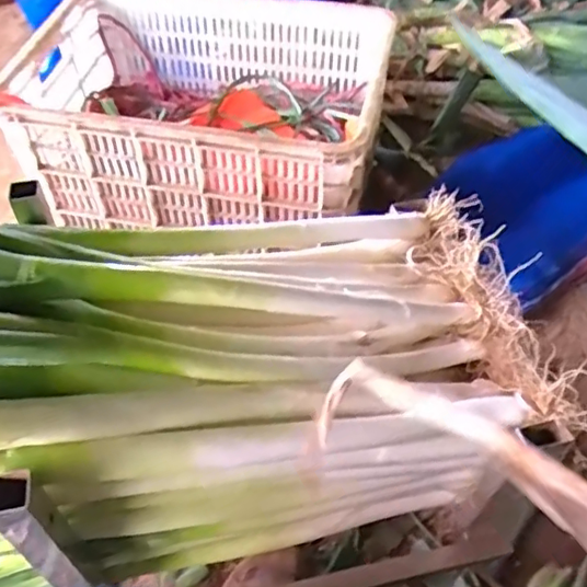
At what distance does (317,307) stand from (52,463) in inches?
9.07

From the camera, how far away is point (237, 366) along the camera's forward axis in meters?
0.456

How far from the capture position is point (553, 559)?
727 mm

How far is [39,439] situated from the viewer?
14.90 inches

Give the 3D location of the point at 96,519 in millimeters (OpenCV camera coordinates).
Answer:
(-143, 164, 444)

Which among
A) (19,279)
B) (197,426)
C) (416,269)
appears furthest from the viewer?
(416,269)

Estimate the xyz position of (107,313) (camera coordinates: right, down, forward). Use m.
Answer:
(-0.129, 0.014, 0.432)

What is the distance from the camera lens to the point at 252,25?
96.2cm

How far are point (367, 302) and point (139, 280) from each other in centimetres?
18.7

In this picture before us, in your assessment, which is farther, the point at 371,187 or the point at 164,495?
the point at 371,187

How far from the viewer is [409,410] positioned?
0.923 feet

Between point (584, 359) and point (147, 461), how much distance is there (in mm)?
706

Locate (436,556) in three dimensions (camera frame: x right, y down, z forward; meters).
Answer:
(0.133, 0.245, 0.576)

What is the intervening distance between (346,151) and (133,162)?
0.286 metres

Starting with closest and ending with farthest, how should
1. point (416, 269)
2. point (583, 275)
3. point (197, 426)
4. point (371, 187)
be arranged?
point (197, 426) → point (416, 269) → point (583, 275) → point (371, 187)

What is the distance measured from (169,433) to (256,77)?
75.4 centimetres

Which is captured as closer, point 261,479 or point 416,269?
point 261,479

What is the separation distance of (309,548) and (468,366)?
0.321 metres

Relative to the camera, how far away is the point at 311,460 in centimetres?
45.6

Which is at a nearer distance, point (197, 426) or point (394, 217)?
point (197, 426)

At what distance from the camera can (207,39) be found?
3.250ft

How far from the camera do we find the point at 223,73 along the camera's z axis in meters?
1.052

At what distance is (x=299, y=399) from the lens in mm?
466
